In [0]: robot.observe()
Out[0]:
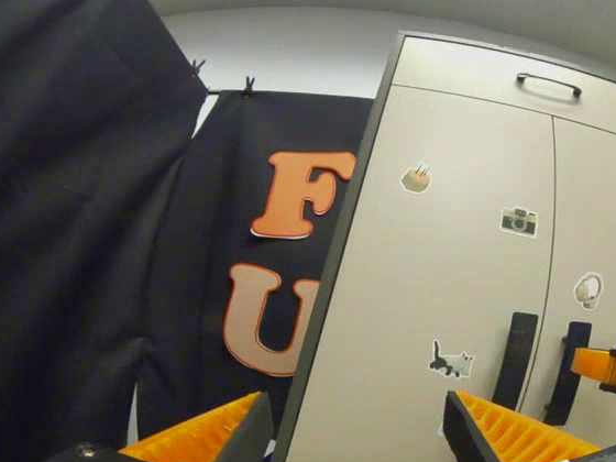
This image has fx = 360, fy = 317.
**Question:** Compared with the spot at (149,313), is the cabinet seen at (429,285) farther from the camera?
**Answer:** No.

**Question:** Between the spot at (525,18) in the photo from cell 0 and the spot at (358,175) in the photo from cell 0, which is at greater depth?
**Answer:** The spot at (525,18) in the photo from cell 0.

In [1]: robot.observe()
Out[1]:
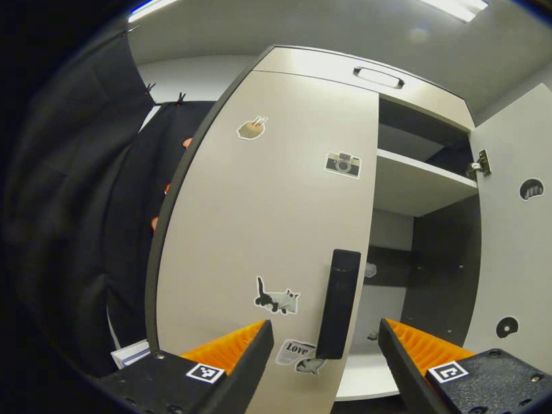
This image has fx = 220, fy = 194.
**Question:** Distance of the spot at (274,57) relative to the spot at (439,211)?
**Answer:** ~56.4 centimetres.

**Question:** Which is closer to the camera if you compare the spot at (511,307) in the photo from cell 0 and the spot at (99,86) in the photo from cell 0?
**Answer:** The spot at (511,307) in the photo from cell 0.

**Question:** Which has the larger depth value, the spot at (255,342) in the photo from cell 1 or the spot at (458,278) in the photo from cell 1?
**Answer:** The spot at (458,278) in the photo from cell 1.

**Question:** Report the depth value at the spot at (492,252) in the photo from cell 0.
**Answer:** ~36.8 centimetres.

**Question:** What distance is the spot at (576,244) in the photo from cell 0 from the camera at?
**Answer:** ~34.3 centimetres.

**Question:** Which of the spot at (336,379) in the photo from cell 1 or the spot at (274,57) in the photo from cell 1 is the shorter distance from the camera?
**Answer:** The spot at (336,379) in the photo from cell 1.

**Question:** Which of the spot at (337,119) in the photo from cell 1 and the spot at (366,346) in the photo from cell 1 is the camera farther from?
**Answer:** The spot at (366,346) in the photo from cell 1.

